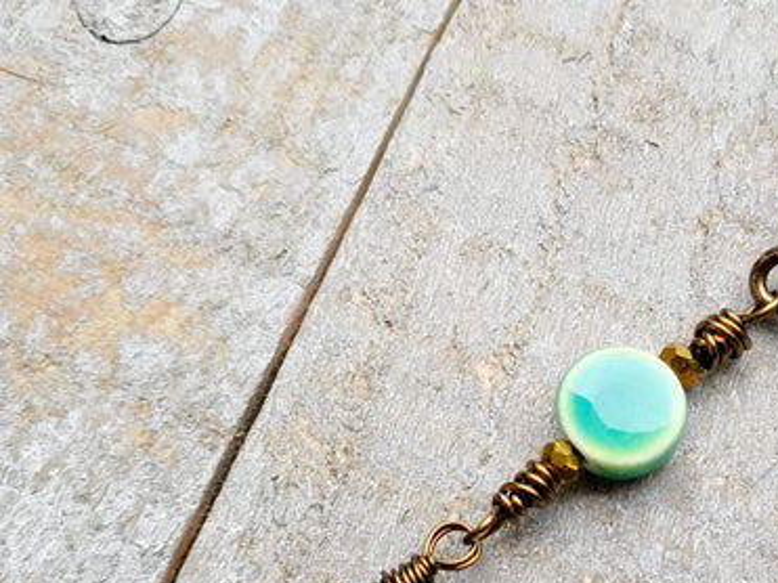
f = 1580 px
I need to know if the surface at (319, 34) is closer than 8 cm to the camera. True or false?
Answer: False
i need the depth for the turquoise glass disc bead at (621, 412)
Answer: About 16.1 cm
Say the depth of the surface at (477, 246).
Answer: About 17.3 cm
Give me the depth of the surface at (40, 282).
Answer: About 16.9 cm
Estimate the distance between the camera and the surface at (588, 133).
Answer: About 17.7 cm
